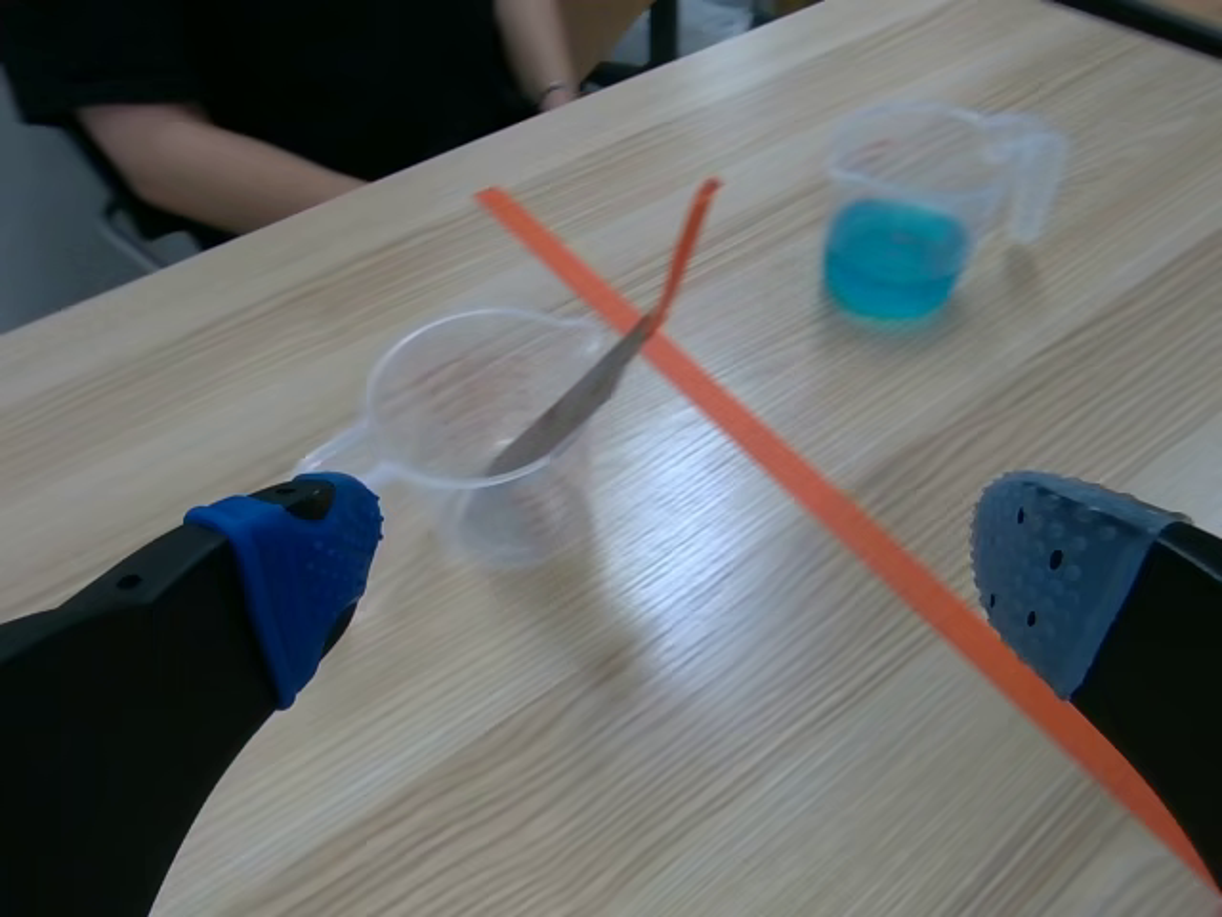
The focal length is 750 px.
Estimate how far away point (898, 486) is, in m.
0.360
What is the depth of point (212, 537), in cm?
8.1
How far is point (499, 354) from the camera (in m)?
0.330
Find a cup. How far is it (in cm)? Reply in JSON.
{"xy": [468, 381], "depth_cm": 34.0}
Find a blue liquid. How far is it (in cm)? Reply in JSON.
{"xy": [898, 256], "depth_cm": 39.2}
